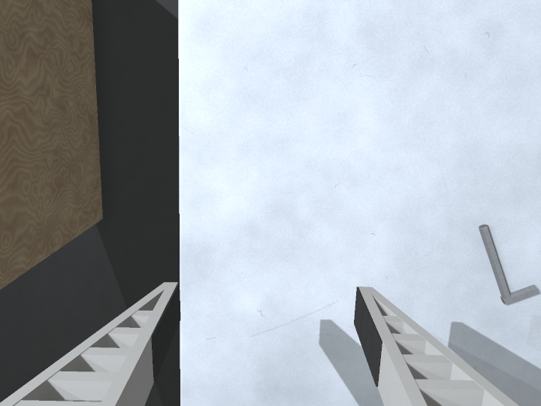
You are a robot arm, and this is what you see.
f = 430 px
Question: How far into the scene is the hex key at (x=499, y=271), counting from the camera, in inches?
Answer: Somewhere near 9.5 inches.

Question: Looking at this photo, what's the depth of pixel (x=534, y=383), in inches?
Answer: 10.4 inches or so.

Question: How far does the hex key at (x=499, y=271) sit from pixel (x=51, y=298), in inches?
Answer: About 39.0 inches.

